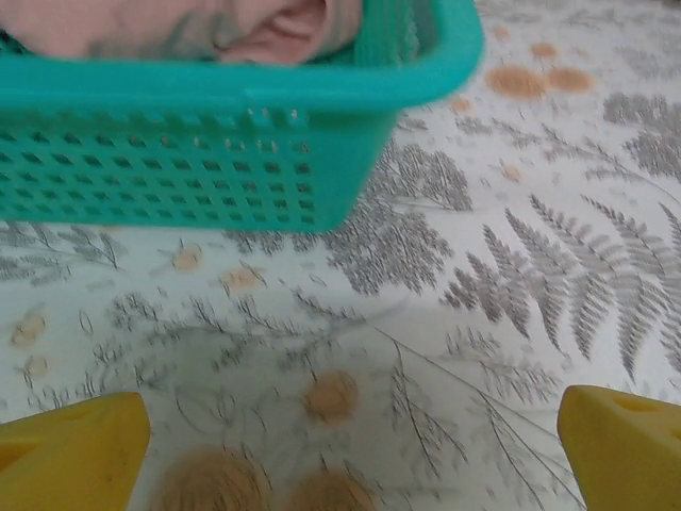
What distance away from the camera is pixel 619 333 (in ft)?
0.593

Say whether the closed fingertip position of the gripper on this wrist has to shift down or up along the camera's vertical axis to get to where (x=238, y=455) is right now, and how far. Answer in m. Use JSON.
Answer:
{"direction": "down", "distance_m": 0.037}

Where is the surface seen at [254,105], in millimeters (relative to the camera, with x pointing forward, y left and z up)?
(104, 23, 38)

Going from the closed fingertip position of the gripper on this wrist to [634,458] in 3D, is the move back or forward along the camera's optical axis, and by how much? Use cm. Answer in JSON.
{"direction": "back", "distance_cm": 2.4}

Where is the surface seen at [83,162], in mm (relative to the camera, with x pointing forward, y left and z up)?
(148, 94, 34)

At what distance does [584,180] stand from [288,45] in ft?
0.646

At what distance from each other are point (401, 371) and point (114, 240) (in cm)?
14.9

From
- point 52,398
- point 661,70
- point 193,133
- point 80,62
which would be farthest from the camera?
point 661,70

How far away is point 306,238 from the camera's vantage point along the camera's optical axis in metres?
0.204

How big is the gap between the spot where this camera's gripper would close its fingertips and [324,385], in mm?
73

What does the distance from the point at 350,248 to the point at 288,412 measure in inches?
3.20

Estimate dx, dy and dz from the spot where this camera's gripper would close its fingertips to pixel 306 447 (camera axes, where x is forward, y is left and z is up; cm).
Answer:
(5.7, 1.5, -3.6)

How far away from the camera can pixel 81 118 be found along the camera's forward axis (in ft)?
0.401

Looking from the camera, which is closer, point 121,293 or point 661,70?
point 121,293

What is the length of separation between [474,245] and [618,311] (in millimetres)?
71

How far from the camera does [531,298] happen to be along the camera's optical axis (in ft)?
0.622

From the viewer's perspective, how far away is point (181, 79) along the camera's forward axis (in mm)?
102

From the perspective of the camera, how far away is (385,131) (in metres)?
0.133

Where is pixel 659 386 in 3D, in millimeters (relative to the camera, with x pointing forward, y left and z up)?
(168, -129, -53)

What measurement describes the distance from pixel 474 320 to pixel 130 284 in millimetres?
155

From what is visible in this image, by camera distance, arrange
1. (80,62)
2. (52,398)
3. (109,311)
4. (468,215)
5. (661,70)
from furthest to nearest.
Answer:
(661,70) → (468,215) → (109,311) → (52,398) → (80,62)

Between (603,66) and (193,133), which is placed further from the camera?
(603,66)

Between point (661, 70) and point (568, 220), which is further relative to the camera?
point (661, 70)

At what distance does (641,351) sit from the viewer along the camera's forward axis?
176 millimetres

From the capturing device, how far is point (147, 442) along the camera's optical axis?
9.5cm

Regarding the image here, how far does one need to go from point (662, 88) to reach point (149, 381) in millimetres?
370

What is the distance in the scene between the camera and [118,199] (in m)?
0.177
